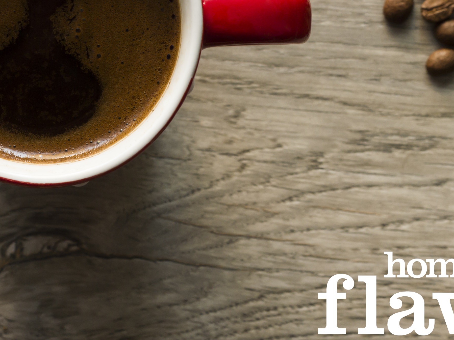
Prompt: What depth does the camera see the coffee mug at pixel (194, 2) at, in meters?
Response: 0.214

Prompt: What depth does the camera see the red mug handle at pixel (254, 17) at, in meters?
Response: 0.211

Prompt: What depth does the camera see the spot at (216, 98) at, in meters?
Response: 0.274

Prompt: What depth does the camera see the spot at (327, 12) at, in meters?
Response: 0.277

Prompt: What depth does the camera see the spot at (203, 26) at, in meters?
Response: 0.215

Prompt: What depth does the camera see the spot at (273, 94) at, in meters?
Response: 0.277

